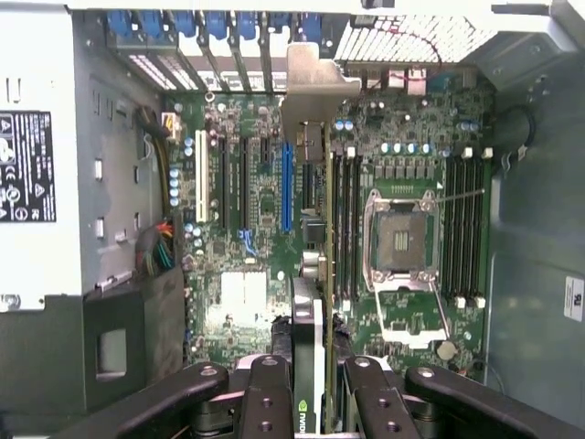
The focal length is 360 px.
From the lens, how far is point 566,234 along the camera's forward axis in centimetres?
26.7

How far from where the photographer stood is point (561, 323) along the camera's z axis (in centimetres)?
26.9

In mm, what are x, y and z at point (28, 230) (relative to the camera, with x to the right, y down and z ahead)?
(-154, 4, 209)

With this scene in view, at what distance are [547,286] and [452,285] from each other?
0.090 meters

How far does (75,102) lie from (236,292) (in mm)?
217

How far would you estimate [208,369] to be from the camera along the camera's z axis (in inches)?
3.89

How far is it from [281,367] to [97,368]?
0.179 m

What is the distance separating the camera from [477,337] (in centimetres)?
37.5

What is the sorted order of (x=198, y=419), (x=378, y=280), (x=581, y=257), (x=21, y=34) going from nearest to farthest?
(x=198, y=419) → (x=21, y=34) → (x=581, y=257) → (x=378, y=280)

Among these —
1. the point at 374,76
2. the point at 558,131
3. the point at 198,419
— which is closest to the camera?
the point at 198,419

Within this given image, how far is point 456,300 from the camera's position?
35.7 centimetres

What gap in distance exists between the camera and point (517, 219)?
12.83 inches

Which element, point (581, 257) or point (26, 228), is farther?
point (581, 257)

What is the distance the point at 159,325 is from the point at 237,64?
0.684ft

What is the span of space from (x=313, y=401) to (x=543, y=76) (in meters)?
0.286

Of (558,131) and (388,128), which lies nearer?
(558,131)

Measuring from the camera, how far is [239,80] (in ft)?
1.021

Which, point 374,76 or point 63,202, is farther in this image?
point 374,76

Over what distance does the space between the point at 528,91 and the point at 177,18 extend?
0.283 metres

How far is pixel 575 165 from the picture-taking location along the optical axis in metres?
0.255

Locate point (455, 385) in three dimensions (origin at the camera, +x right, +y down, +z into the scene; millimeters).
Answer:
(42, 42, 92)

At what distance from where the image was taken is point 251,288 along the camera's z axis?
0.360 metres

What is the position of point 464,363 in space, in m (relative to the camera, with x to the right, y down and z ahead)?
(0.182, 0.147, 0.376)
